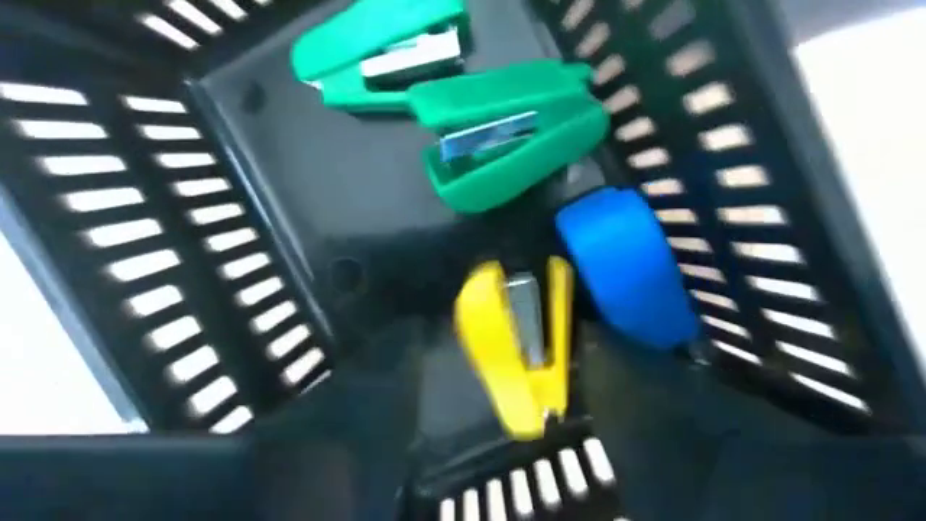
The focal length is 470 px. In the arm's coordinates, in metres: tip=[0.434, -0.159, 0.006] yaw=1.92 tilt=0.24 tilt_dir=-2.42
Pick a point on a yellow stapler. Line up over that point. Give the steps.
Yellow stapler: pixel (518, 362)
Spot straight below the gripper: (506, 338)
Offset right in the image: about 0.002 m
Offset up in the image: about -0.005 m
Image right, in the arm's axes = (cos(yaw), sin(yaw)) = (cos(1.92), sin(1.92)) = (-0.342, 0.940)
Image up, in the arm's axes = (-sin(yaw), cos(yaw)) = (-0.940, -0.342)
Move = offset right * image right + offset up * image up = 0.002 * (-0.342, 0.940) + (-0.005) * (-0.940, -0.342) = (0.004, 0.004) m
Goal = tip + move = (0.434, -0.159) + (0.004, 0.004) = (0.438, -0.155) m
Distance to move = sqrt(0.004^2 + 0.004^2) = 0.006 m
Lined up to begin with (within 0.02 m)? 0.006 < 0.02, so yes
